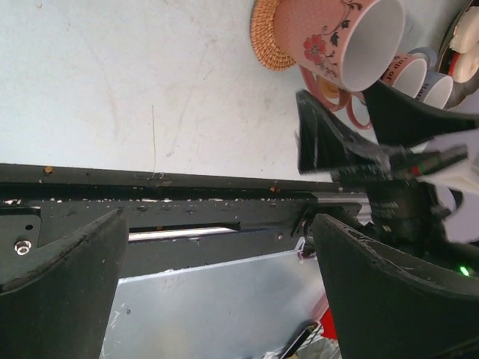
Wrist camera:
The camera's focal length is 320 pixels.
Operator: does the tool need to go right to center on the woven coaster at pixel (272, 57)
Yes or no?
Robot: Yes.
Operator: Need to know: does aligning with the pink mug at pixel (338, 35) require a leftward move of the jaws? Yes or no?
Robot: No.
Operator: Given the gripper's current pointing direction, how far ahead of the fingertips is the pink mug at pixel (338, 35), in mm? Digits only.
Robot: 172
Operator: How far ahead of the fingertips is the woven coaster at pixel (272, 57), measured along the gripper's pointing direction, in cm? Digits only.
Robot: 25
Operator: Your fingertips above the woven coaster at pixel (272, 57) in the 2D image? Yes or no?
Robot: No.
